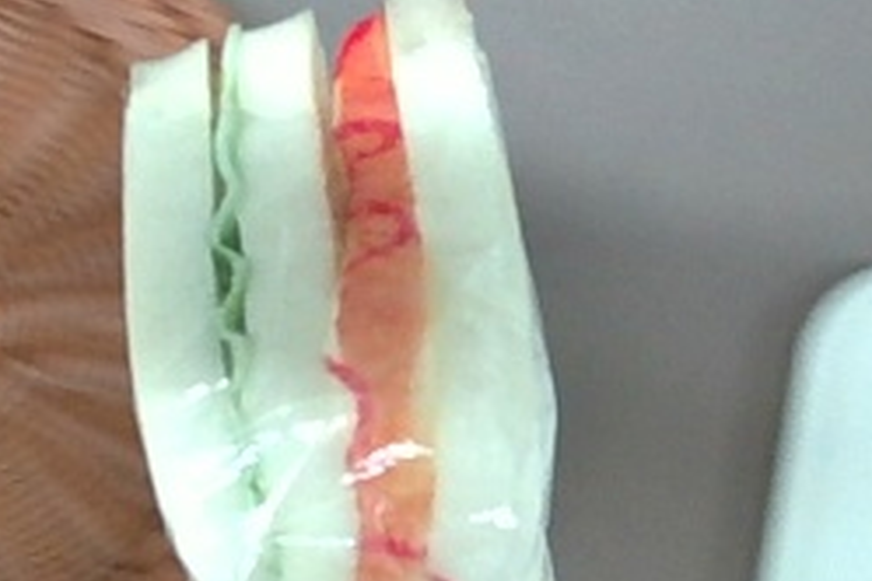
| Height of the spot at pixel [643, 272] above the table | 0.0 cm |
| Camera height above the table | 43.7 cm |
